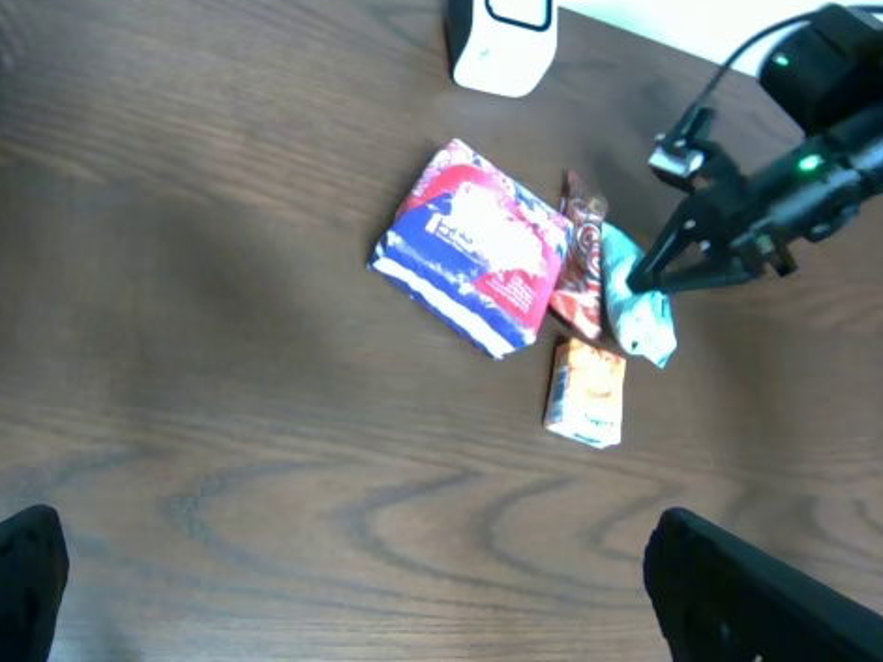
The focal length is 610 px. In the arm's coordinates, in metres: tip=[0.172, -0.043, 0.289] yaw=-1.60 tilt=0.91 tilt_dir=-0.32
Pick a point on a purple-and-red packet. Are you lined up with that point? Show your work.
Purple-and-red packet: pixel (473, 246)
Spot straight below the gripper: (172, 571)
Offset right in the image ≈ 0.189 m
Offset up in the image ≈ 0.232 m
Image right, in the arm's axes = (cos(yaw), sin(yaw)) = (cos(-1.60), sin(-1.60)) = (-0.029, -1.000)
Image up, in the arm's axes = (-sin(yaw), cos(yaw)) = (1.000, -0.029)
Move = offset right × image right + offset up × image up = 0.189 × (-0.029, -1.000) + 0.232 × (1.000, -0.029) = (0.227, -0.196) m
New position = tip + move = (0.172, -0.043) + (0.227, -0.196) = (0.399, -0.239) m
Length of the move = √(0.227² + (-0.196)²) = 0.300 m
Lined up (within 0.02 m)? 0.300 ≥ 0.02, so no
